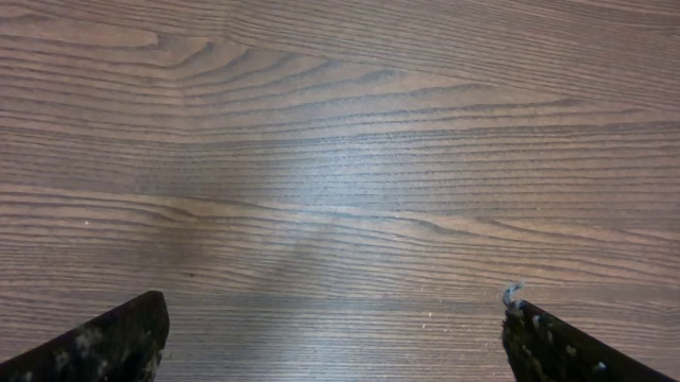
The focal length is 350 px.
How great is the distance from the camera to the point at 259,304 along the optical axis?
0.870 feet

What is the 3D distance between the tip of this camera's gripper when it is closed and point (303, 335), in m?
0.194

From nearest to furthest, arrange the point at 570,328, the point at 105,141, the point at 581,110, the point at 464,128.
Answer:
1. the point at 570,328
2. the point at 105,141
3. the point at 464,128
4. the point at 581,110

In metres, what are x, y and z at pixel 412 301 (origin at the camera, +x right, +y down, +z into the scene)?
(0.060, 0.092, 0.288)

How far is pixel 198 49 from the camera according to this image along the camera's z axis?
0.866ft

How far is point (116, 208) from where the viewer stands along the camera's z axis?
0.249 meters

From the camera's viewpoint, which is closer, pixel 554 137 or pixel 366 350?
pixel 366 350

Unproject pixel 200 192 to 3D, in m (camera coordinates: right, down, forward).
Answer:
(-0.107, 0.001, 0.260)

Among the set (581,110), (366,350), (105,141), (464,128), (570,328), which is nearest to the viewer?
(570,328)

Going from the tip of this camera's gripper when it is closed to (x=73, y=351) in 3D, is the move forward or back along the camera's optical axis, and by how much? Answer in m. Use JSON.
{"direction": "back", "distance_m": 0.033}

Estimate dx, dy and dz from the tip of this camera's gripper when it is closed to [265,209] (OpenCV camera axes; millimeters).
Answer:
(-58, -20, 173)

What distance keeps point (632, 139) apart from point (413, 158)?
23.0cm

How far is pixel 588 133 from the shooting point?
0.326 meters

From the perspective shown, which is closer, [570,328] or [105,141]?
[570,328]

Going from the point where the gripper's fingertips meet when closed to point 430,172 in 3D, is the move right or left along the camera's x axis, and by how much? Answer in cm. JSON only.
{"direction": "right", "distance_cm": 7.7}

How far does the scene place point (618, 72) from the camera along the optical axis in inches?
13.18

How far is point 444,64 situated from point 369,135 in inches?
3.73

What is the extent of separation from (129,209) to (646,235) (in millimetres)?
462

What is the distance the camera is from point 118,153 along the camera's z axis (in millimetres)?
251

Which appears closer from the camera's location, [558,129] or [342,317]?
[342,317]

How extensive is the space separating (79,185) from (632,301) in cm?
48.8

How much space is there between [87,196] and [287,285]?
0.159m

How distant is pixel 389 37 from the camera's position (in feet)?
0.960

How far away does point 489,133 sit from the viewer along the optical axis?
0.306 meters

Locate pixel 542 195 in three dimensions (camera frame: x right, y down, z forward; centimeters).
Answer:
(18.4, 0.4, 31.4)

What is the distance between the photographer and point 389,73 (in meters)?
0.291

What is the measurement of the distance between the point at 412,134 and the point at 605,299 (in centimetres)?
24.3
